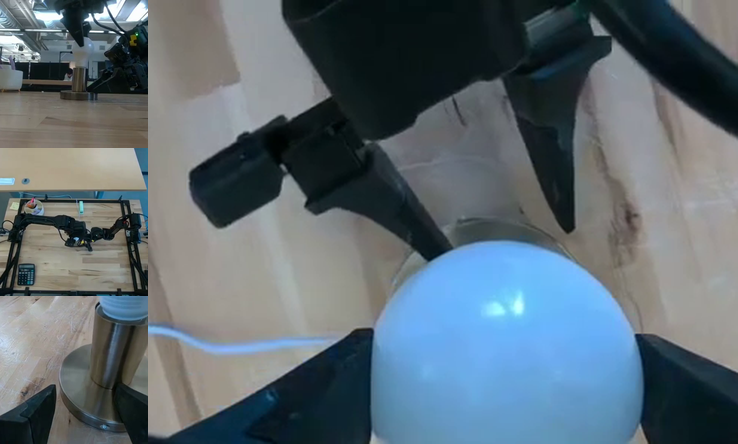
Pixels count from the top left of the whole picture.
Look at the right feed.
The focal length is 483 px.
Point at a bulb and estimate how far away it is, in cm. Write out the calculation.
Pixel: (502, 381)
Edge pixels: (371, 383), (641, 383)
Apparent size = 641 - 371 = 270 px
True size ≈ 5.4 cm
Depth = focal length * true size / apparent size = 483 * 5.4 / 270 = 9.7 cm
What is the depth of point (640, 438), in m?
0.228
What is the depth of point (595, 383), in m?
0.090
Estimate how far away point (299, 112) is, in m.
0.237
